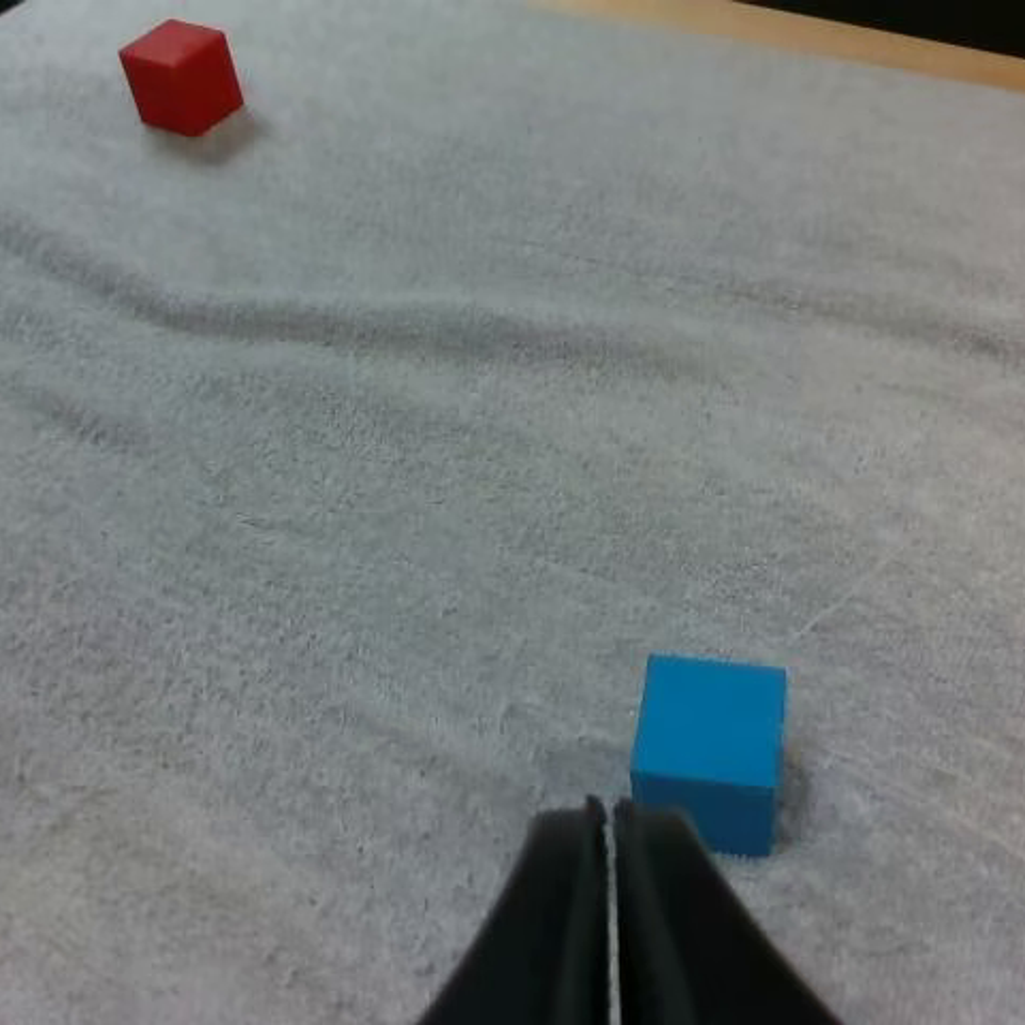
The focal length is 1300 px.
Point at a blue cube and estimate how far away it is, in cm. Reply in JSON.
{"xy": [707, 746], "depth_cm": 35.8}
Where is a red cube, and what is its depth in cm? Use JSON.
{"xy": [184, 73], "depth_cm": 63.6}
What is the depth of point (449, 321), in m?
0.538
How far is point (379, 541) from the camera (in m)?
0.459
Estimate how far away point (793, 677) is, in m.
0.406
